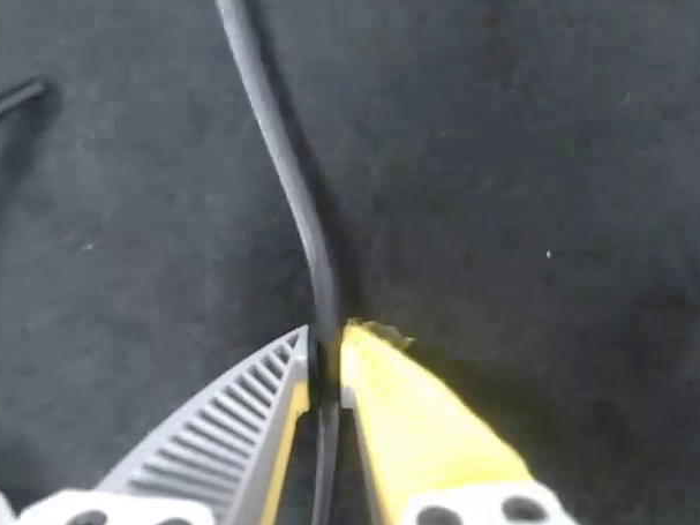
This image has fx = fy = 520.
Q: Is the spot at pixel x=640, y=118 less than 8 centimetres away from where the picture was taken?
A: No
